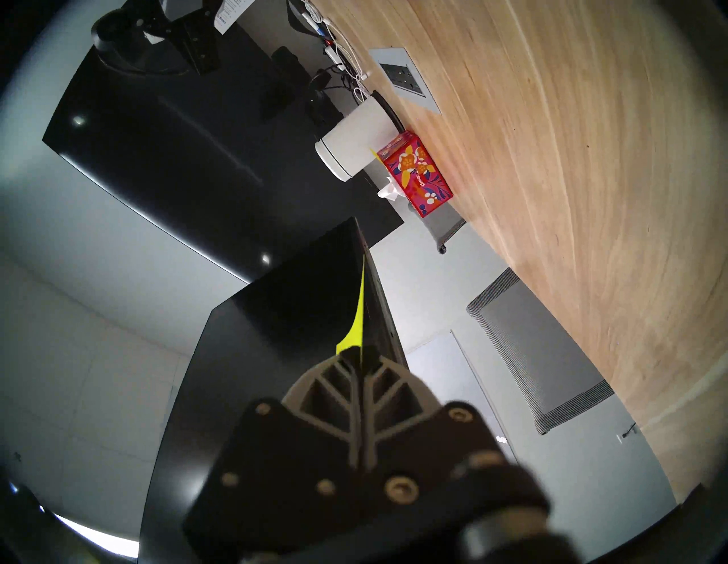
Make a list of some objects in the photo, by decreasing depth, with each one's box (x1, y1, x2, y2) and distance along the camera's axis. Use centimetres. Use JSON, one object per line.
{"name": "black monitor", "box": [44, 25, 402, 282], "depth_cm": 119.1}
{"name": "gray mesh chair", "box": [408, 202, 466, 254], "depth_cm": 109.7}
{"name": "white cable", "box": [322, 18, 369, 103], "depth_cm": 102.6}
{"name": "white cylindrical container", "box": [315, 96, 399, 181], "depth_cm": 85.7}
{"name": "red tissue box", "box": [377, 131, 452, 217], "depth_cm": 76.5}
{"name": "gray mesh chair", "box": [467, 268, 614, 435], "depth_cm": 65.0}
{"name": "metal power outlet", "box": [369, 48, 440, 114], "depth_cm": 45.7}
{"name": "black monitor", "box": [138, 218, 407, 563], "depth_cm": 37.4}

